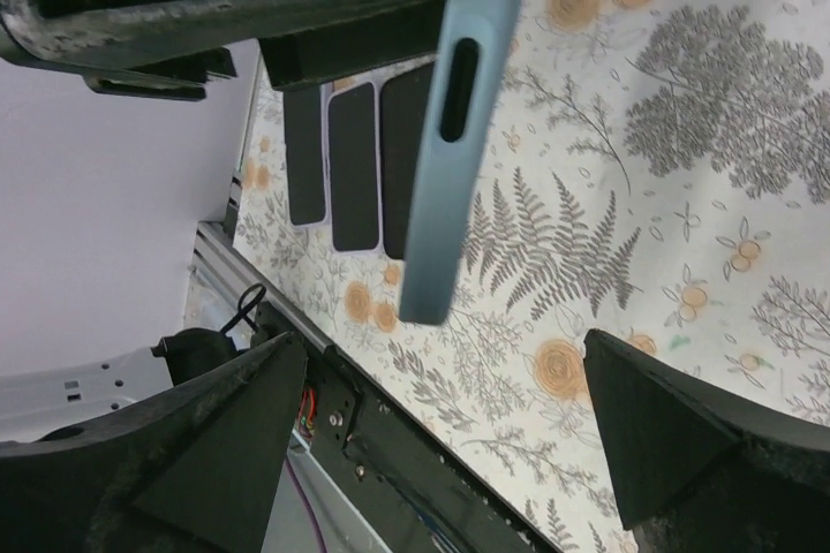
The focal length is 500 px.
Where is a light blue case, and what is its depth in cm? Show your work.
Location: (436, 270)
Opposite edges: (420, 152), (480, 164)
Span in the image = sqrt((480 - 420)**2 + (164 - 152)**2) = 61 px
True span ~ 1.2 cm
Distance from the camera = focal length * true span / span in the image = 500 * 1.2 / 61 = 9.8 cm
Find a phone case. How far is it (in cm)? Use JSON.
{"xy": [303, 103], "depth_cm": 49.3}
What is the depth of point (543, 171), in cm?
33.2
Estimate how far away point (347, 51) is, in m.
0.160
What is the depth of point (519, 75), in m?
0.340
